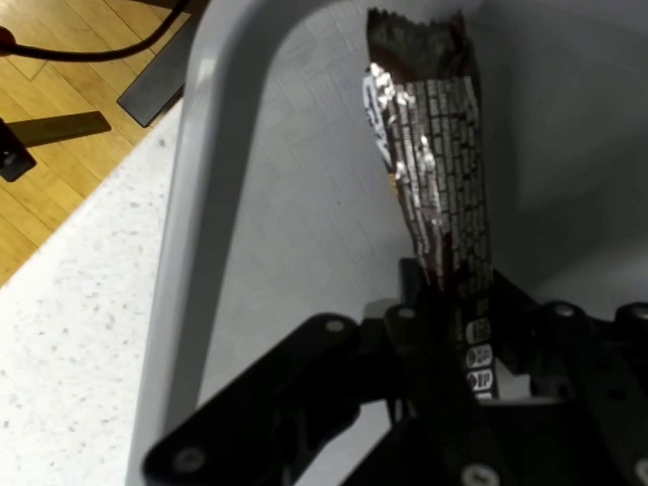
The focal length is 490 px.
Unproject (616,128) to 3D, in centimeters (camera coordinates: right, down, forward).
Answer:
(9.8, -3.8, 15.8)

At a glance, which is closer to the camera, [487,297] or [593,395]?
[593,395]

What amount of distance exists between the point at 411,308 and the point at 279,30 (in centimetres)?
9.5

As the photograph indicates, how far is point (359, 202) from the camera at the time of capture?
176mm

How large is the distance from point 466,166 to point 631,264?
9.3cm

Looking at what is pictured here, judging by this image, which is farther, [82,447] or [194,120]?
[82,447]

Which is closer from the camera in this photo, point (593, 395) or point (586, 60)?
point (593, 395)

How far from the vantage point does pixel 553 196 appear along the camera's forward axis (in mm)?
168

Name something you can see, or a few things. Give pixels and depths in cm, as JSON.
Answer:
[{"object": "dark-wrapped bar", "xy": [437, 168], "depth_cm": 12.7}]

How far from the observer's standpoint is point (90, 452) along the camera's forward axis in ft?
0.763

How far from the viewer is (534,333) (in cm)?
12.3

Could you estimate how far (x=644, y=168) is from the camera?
6.36 inches

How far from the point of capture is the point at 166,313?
7.08 inches

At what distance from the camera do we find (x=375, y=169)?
17.2cm

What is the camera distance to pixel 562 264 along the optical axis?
0.177m

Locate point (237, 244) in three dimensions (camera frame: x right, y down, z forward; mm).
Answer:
(-32, 1, 186)

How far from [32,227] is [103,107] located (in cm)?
33.2
